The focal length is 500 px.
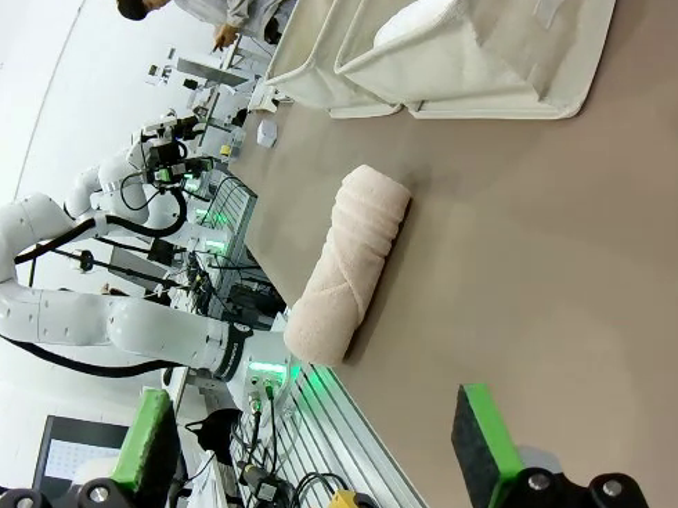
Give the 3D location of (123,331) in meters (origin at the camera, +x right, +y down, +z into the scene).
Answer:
(-0.406, 0.145, 0.883)

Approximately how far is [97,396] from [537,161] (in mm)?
4037

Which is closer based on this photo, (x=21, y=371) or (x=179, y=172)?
(x=179, y=172)

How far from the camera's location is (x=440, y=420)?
390 millimetres

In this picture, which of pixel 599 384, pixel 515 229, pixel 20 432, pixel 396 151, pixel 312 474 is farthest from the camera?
pixel 20 432

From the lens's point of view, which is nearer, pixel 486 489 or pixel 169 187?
pixel 486 489

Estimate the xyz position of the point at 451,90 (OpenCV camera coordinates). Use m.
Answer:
(0.100, -0.144, 0.421)

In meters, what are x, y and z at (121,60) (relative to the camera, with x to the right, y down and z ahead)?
(-2.118, -1.919, 4.368)

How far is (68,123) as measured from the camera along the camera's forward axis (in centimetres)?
433.5

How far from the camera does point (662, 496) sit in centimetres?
20.4

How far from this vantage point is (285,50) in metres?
0.82

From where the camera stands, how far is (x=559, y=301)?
0.32 metres

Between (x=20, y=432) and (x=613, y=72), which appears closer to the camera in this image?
(x=613, y=72)

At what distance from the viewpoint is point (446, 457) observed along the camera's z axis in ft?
1.21

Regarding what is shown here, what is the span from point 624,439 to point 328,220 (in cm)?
55.5

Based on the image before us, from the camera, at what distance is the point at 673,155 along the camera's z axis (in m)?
0.26

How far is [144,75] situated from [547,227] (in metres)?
4.93

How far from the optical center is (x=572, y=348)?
0.979 ft

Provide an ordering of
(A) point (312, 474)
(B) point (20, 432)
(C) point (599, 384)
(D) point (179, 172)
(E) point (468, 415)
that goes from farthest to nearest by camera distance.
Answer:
(B) point (20, 432) → (D) point (179, 172) → (A) point (312, 474) → (C) point (599, 384) → (E) point (468, 415)

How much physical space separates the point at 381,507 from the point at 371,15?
0.64 meters

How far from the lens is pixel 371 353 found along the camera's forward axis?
0.52 meters

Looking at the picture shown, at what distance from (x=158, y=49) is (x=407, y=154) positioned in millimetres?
4697

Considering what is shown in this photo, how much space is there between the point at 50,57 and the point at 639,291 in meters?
5.26
